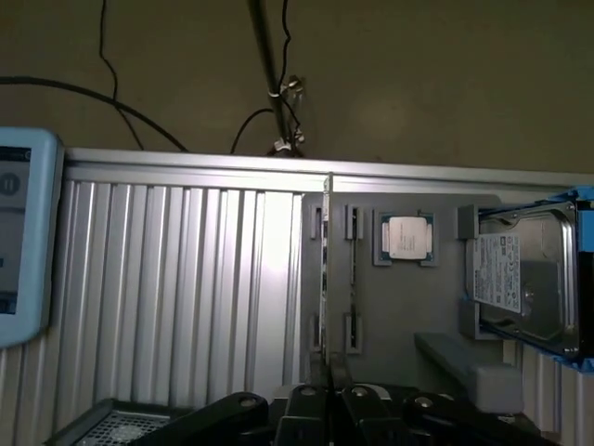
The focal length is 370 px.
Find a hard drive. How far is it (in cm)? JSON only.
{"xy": [529, 278], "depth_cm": 26.0}
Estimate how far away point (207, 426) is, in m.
0.087
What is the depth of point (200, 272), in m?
0.390
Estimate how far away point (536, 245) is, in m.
0.253
